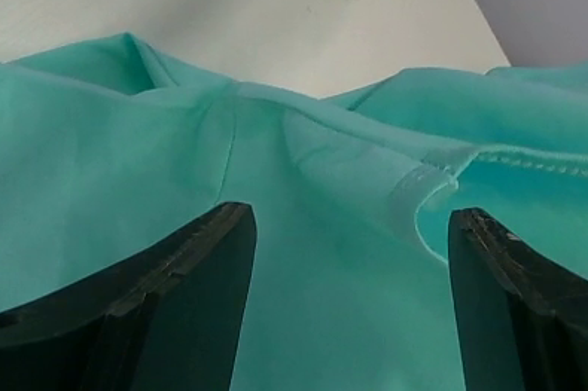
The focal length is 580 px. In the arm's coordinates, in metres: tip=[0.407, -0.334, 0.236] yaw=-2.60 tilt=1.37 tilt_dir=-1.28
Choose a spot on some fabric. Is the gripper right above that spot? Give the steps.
Fabric: pixel (67, 156)
Spot straight below the gripper: (35, 283)
Offset right in the image ≈ -0.002 m
Offset up in the image ≈ 0.058 m
Image right, in the arm's axes = (cos(yaw), sin(yaw)) = (cos(-2.60), sin(-2.60)) = (-0.857, -0.516)
Image up, in the arm's axes = (-sin(yaw), cos(yaw)) = (0.516, -0.857)
Move = offset right * image right + offset up * image up = -0.002 * (-0.857, -0.516) + 0.058 * (0.516, -0.857) = (0.032, -0.049) m
Goal = tip + move = (0.407, -0.334) + (0.032, -0.049) = (0.439, -0.383) m
Length of the move = sqrt(0.032^2 + (-0.049)^2) = 0.059 m
Lined up (within 0.02 m)? 0.059 >= 0.02, so no
